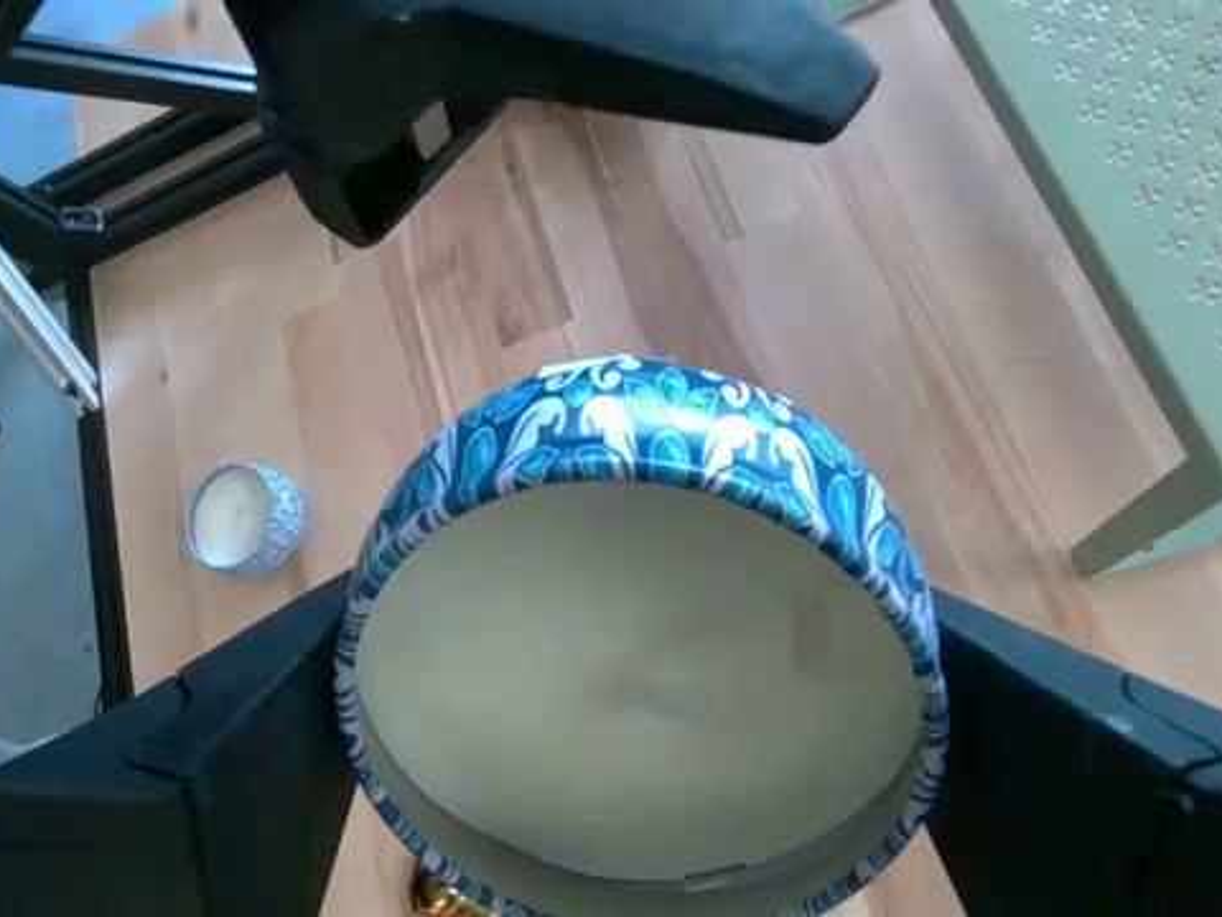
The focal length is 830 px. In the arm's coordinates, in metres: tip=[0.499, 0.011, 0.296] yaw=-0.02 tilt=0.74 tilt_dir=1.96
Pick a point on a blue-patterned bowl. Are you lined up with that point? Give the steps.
Blue-patterned bowl: at (647, 714)
Where the gripper would land if lowered straight down: (638, 601)
Error right in the image ≈ 0.003 m
Error up in the image ≈ -0.015 m
Image right, in the arm's axes = (cos(yaw), sin(yaw)) = (cos(-0.02), sin(-0.02)) = (1.000, -0.020)
Image up, in the arm's axes = (-sin(yaw), cos(yaw)) = (0.020, 1.000)
Move = error right · image right + error up · image up = 0.003 · (1.000, -0.020) + (-0.015) · (0.020, 1.000) = (0.003, -0.015) m
Goal = tip + move = (0.499, 0.011) + (0.003, -0.015) = (0.502, -0.004) m
Length of the move = √(0.003² + (-0.015)²) = 0.015 m
Lined up (within 0.02 m)? 0.015 < 0.02, so yes
